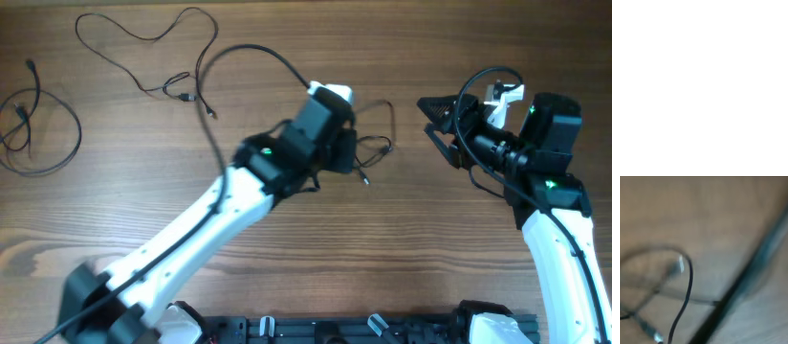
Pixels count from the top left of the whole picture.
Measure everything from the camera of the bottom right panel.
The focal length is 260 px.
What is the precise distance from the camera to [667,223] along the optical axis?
1.055 ft

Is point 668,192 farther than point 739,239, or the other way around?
point 739,239

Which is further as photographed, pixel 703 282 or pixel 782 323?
pixel 782 323

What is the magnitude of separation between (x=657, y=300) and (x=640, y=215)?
10.5 centimetres

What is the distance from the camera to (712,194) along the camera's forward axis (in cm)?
36.4

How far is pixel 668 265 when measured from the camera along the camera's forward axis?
0.310m

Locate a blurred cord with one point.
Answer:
(755,268)

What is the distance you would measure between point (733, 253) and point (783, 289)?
9.4 centimetres

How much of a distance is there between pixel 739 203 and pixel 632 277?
190mm

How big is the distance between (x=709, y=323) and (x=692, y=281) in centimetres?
5.7

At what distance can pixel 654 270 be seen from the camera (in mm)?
299

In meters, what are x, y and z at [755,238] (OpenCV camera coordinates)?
(0.071, -0.030, 0.383)

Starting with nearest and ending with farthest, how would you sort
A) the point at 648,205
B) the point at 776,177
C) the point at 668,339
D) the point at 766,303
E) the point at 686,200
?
the point at 668,339 → the point at 648,205 → the point at 686,200 → the point at 766,303 → the point at 776,177

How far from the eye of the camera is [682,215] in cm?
33.4

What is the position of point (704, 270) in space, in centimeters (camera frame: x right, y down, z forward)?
(-0.1, 1.4, 33.1)

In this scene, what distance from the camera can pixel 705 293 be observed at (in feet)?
1.067

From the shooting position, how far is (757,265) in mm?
373

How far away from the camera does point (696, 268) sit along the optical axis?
1.073ft
